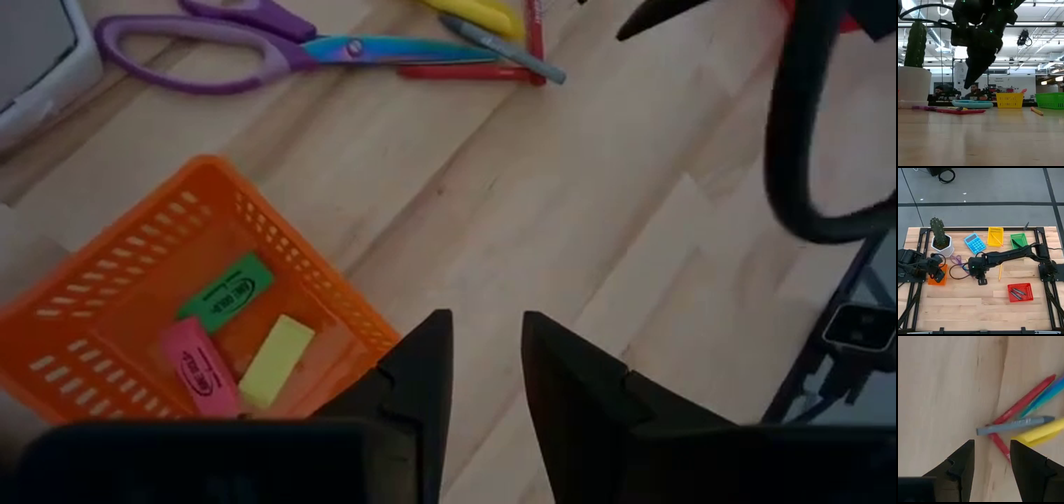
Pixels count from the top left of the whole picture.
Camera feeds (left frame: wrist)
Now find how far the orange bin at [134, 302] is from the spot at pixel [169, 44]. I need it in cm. 13.3 cm
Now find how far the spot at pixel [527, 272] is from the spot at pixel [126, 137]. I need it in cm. 23.6 cm
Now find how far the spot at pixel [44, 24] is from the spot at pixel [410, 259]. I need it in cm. 19.3 cm
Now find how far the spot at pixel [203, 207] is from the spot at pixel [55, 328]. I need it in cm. 7.9 cm
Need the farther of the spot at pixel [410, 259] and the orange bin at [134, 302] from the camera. the spot at pixel [410, 259]
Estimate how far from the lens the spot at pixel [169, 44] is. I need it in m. 0.231 m
